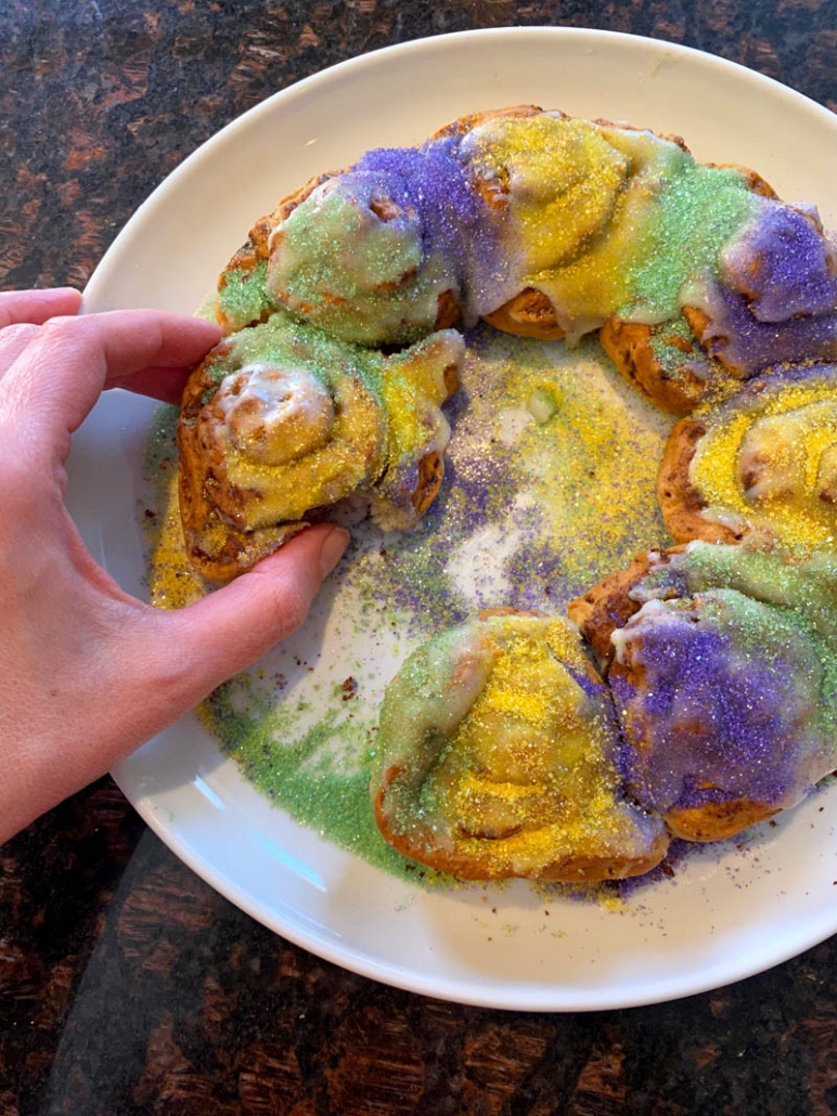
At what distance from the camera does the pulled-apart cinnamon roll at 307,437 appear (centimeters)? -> 27.3
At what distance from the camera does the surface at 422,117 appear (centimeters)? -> 32.2
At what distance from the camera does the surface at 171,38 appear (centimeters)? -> 34.9
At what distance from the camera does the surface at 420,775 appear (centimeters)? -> 27.0
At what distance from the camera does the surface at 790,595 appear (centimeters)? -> 27.4
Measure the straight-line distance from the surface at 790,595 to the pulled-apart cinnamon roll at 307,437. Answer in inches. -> 5.0
